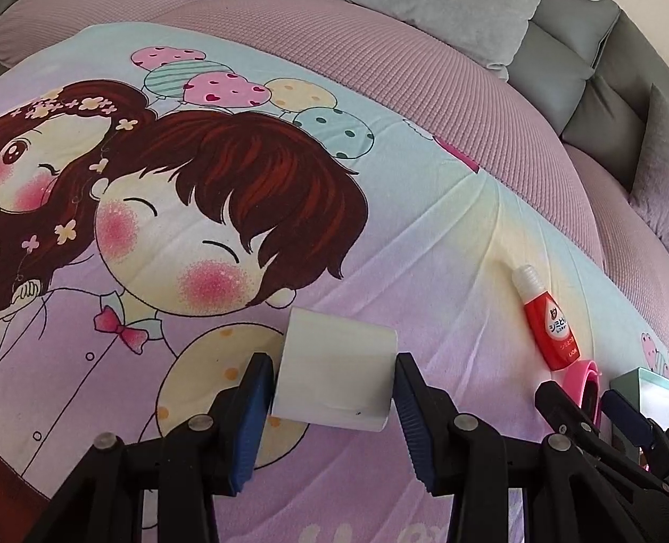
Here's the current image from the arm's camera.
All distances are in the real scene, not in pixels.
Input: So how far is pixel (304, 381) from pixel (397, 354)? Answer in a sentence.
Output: A straight line from pixel (304, 381) to pixel (397, 354) would be 3.5 cm long.
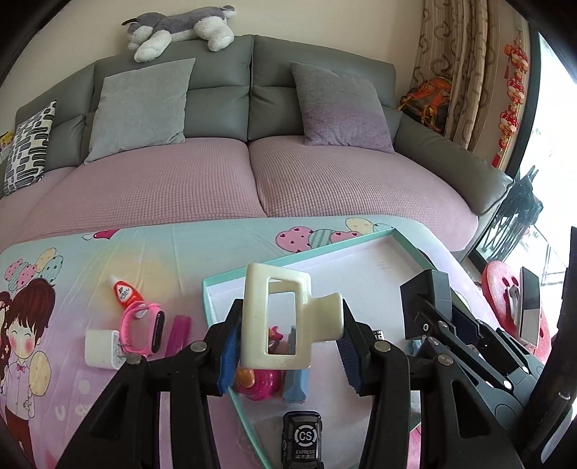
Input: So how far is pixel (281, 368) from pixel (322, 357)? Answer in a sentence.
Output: A straight line from pixel (281, 368) to pixel (322, 357) would be 12.7 cm long.
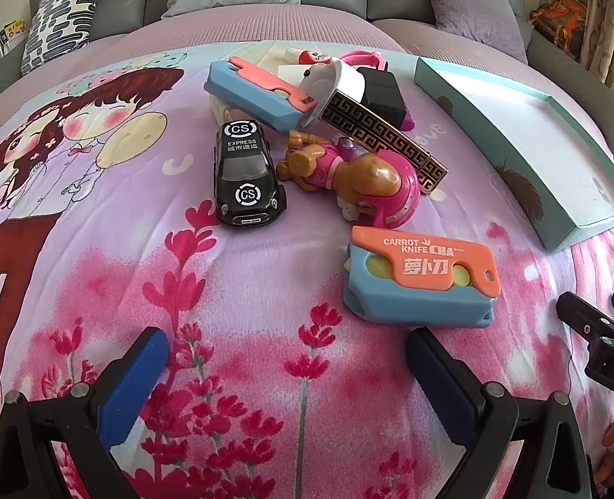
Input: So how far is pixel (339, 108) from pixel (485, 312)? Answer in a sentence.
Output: A straight line from pixel (339, 108) to pixel (485, 312) would be 12.2 cm long.
